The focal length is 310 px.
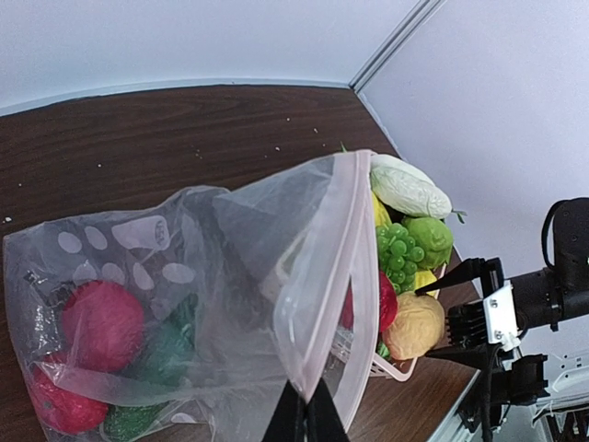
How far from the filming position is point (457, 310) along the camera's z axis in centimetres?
20.9

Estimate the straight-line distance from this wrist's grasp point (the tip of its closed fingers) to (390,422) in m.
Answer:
0.380

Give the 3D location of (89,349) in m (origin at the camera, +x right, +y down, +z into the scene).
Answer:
(-0.201, 0.113, 0.231)

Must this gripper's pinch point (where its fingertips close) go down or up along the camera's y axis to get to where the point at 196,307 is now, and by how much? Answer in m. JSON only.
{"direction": "down", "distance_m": 0.027}

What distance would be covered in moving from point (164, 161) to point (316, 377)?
0.385 meters

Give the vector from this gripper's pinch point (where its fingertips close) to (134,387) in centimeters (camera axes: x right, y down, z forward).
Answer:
(-16.4, 9.9, 15.2)

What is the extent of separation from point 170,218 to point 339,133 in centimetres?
38.9

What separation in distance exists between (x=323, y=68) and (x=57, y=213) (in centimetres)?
61.2

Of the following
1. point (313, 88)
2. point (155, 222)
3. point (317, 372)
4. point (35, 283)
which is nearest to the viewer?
point (317, 372)

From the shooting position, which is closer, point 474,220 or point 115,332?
point 115,332

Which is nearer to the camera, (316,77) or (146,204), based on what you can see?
(146,204)

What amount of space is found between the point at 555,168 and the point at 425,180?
1.046 feet

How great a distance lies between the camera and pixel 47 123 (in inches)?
12.35

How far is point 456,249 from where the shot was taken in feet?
2.242

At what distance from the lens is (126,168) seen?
13.93 inches

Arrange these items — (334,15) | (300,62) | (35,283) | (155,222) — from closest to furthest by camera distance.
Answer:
(35,283) < (155,222) < (334,15) < (300,62)

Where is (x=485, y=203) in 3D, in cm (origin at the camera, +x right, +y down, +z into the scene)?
(40.5, -6.1, 60.2)

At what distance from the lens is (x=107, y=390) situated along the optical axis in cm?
22.9

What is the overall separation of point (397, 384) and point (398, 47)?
2.381ft

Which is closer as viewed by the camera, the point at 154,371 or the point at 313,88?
the point at 154,371

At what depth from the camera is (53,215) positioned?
0.922ft

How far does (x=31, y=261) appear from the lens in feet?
0.811

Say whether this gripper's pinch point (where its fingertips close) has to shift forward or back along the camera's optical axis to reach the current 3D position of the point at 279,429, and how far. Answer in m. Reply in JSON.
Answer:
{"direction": "back", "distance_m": 0.029}

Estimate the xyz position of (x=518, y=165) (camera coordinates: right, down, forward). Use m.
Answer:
(0.449, -0.135, 0.526)

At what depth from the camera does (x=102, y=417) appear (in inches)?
8.48

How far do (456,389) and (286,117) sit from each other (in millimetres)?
590

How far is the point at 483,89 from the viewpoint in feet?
1.759
